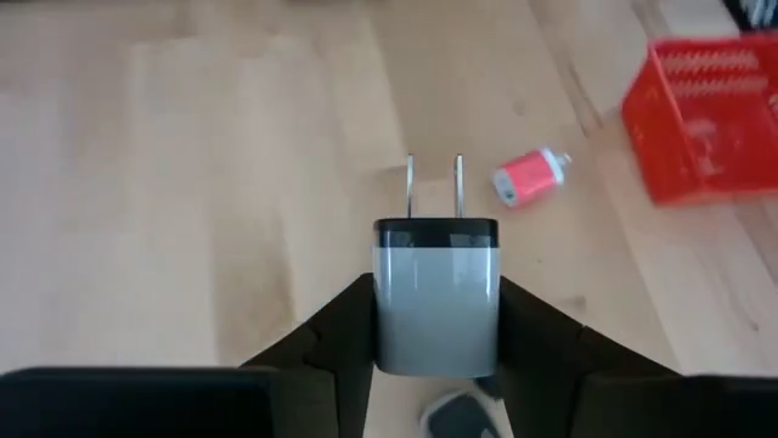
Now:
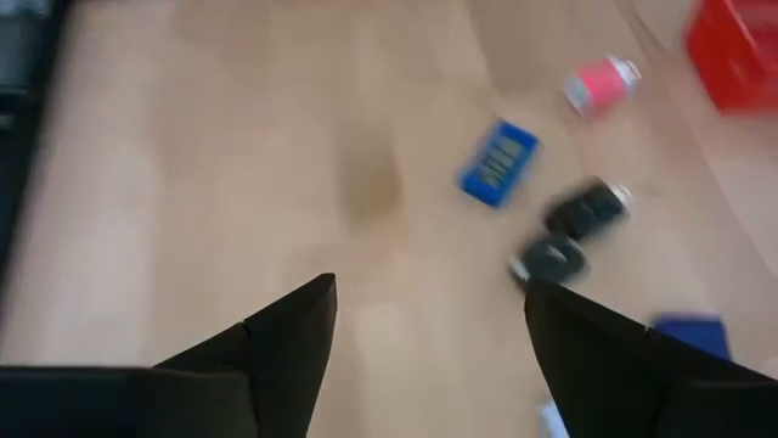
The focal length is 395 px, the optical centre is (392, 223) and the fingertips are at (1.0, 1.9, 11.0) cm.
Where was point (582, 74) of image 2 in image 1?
[512, 171]
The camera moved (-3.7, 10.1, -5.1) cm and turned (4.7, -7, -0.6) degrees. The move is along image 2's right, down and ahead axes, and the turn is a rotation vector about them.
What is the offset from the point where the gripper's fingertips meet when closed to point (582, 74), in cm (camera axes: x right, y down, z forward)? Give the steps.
In image 1: (512, 171)
Lens distortion: small
Corrected for the turn = (512, 171) rotated by (-4.7, 7, 0.6) degrees = (566, 204)
Parallax in y = 204 - 74 = 130 px
Pixels from centre = 204 - 223 = -19 px
Depth = (focal length * move down - pixels from centre * move ahead) / parallax = (395 * 10.1 - (-19) * (-5.1)) / 130 = (3989.5 - 96.9) / 130 = 3892.6 / 130 = 29.9 cm
Right of the camera ≈ 14.6 cm
Down from the camera ≈ -11.3 cm
From the fingertips = (right, down, depth) - fingertips = (14.6, -11.3, 29.9) - (1.0, 1.9, 11.0) = (13.6, -13.2, 18.9) cm
Would closing now pinch that exact spot? no
